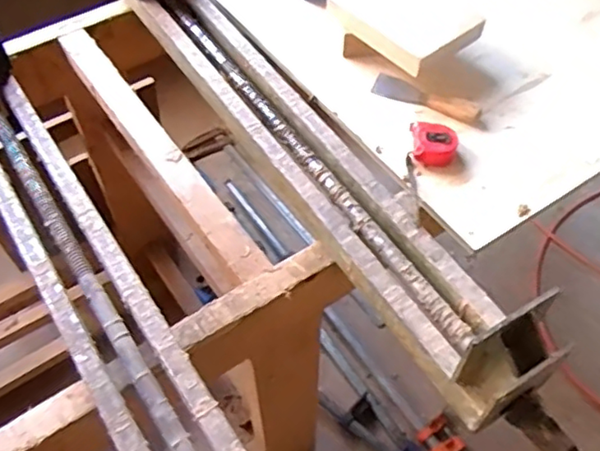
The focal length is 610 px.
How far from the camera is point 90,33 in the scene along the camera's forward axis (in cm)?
115.8

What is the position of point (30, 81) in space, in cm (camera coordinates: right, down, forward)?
(-52.5, -28.0, 120.0)

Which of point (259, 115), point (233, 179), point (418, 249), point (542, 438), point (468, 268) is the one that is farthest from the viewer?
point (233, 179)

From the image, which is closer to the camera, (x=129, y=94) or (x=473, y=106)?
(x=473, y=106)

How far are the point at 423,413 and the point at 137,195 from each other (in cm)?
85.7

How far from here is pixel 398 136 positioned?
88.8cm

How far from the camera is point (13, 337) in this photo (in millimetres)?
1369

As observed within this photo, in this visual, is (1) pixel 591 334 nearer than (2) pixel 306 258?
No

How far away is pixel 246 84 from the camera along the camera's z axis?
95.4 cm

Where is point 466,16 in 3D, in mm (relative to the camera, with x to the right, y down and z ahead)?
(272, -341, 1006)

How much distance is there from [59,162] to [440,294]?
54.4cm

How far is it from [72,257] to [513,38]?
75.5cm

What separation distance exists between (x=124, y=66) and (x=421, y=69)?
2.029 ft

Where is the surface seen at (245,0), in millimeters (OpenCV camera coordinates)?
(-98, -402, 1100)

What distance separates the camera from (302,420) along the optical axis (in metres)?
1.149

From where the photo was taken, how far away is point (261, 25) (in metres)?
1.060

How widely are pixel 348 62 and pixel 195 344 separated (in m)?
0.521

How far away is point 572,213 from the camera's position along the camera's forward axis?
1.729 m

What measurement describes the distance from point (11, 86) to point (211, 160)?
1.085m

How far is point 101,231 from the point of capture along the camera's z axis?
0.771 metres

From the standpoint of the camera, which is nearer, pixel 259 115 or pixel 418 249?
pixel 418 249

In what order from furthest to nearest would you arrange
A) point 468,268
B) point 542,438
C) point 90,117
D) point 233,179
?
point 233,179, point 468,268, point 90,117, point 542,438

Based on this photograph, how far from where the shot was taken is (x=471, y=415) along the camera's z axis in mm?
634
